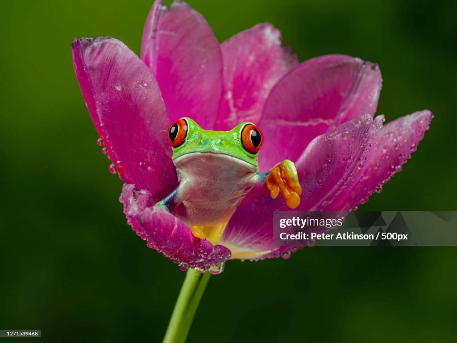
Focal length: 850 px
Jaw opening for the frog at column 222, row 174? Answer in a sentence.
The width of the frog at column 222, row 174 is 2.4 centimetres.
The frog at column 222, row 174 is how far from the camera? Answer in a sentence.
The range from the camera to the frog at column 222, row 174 is 18.8 centimetres.
